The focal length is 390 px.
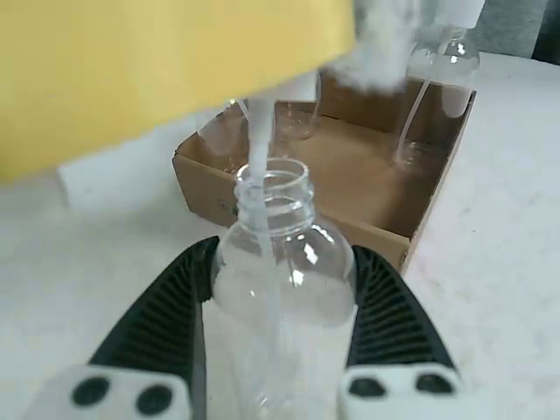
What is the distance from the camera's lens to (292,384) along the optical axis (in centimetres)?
21.6

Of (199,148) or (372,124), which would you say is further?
(372,124)

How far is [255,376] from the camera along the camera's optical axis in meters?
0.219

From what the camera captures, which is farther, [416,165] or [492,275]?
[416,165]

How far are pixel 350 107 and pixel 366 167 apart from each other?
0.217 feet

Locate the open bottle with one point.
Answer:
(281, 279)

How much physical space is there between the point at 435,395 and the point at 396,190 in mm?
259

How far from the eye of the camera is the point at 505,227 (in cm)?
28.4

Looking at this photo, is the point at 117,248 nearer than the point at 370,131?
Yes

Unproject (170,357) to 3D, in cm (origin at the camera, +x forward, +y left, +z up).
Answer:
(8.7, 2.6, -3.2)

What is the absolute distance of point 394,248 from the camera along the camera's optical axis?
8.04 inches

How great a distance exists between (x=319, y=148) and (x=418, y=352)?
0.943ft

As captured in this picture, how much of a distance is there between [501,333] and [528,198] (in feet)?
0.419

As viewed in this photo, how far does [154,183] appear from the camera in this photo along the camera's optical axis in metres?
0.333

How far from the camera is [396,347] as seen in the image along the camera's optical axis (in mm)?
87

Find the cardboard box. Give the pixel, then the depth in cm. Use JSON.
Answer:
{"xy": [206, 175], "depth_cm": 25.2}

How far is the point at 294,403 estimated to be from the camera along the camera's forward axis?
0.686 ft

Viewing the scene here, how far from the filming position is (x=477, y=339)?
0.224m

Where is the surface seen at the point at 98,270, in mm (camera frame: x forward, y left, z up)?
(266, 127, -41)
